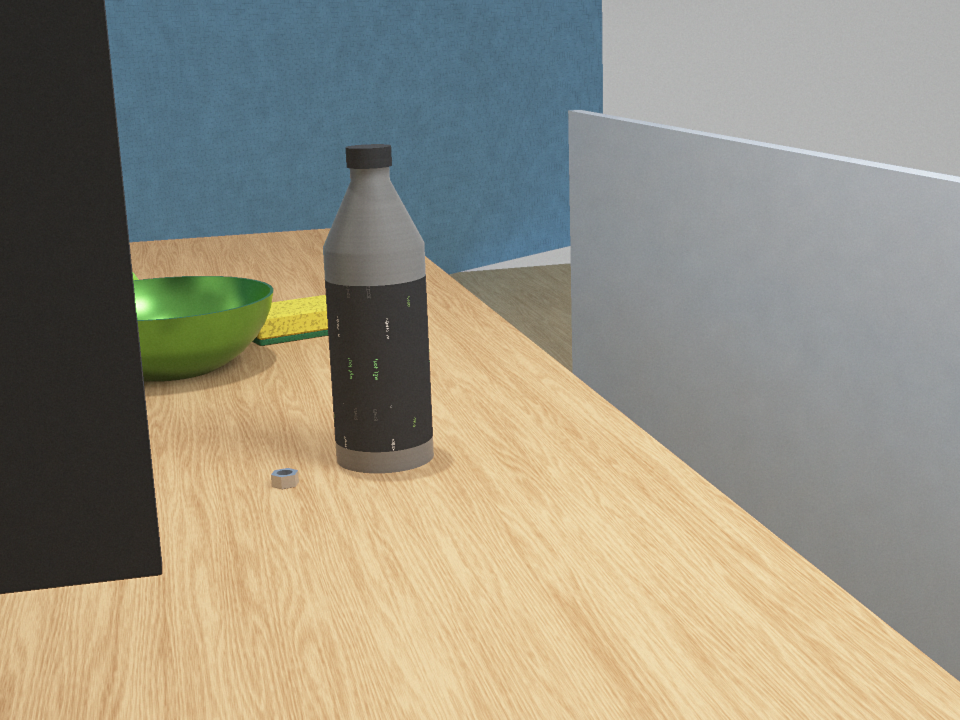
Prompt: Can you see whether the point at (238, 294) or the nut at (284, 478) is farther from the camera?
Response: the point at (238, 294)

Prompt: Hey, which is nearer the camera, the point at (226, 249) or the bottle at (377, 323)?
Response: the bottle at (377, 323)

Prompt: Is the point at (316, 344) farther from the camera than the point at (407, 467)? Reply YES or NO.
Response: YES

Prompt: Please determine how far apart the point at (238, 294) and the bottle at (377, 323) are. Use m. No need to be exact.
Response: approx. 0.4 meters

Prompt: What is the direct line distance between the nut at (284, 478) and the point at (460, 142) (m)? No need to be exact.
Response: approx. 4.9 meters

